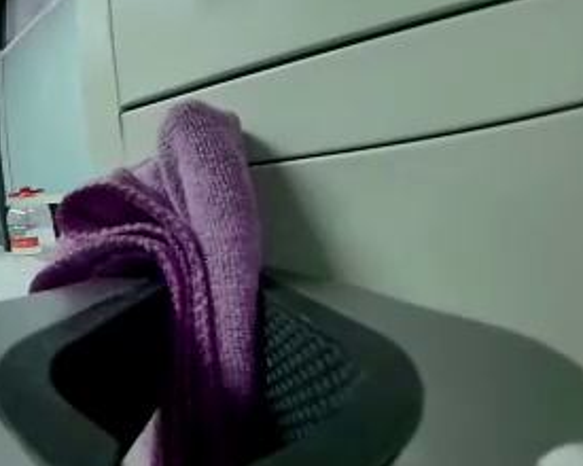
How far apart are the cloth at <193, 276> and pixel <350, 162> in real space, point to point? ~5.6 centimetres.
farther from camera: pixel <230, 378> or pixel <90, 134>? Pixel <90, 134>.
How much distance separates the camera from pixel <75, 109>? ~133.1 centimetres.
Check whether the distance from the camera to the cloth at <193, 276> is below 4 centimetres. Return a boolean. False
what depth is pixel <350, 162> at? ~9.6 centimetres.
